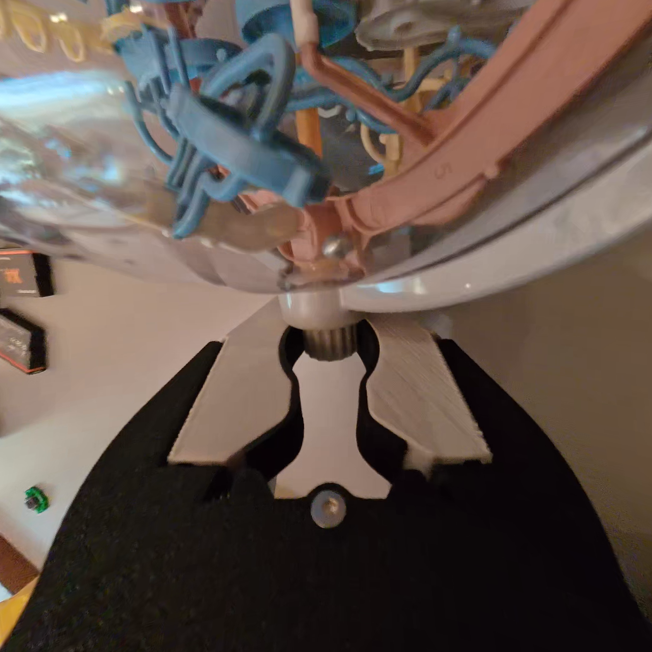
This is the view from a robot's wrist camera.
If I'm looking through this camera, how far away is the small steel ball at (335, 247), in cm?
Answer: Roughly 7.2cm from the viewpoint.
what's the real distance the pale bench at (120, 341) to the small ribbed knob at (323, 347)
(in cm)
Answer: About 21.8cm apart.
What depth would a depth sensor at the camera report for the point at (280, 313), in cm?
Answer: I'd estimate 10.7cm.
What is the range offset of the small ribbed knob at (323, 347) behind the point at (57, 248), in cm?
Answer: About 3.1cm.
